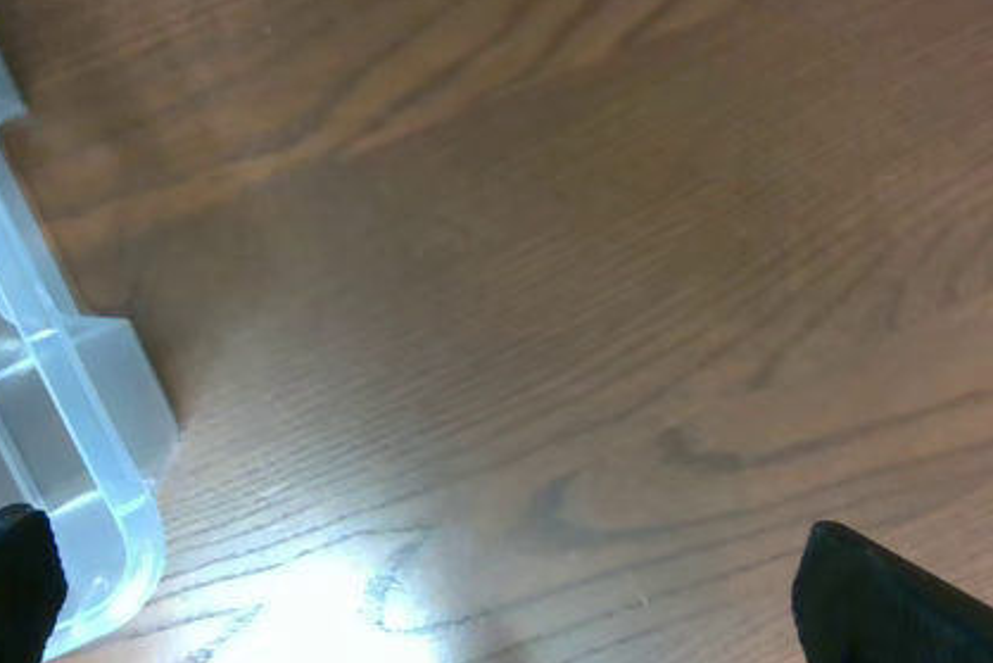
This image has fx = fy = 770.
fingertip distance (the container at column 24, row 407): 30.5 cm
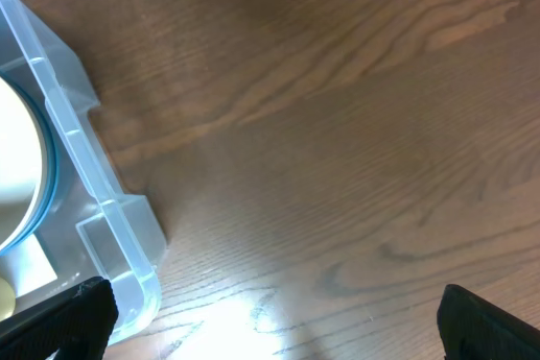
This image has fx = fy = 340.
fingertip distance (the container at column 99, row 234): 30.4 cm
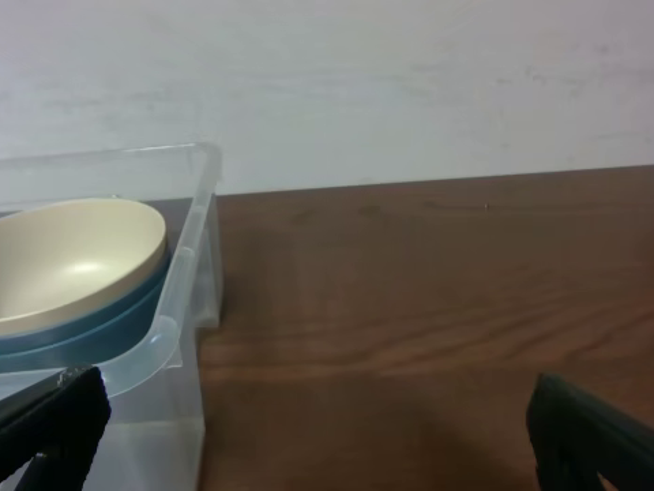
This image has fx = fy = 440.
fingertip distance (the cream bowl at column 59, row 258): 34.2 cm
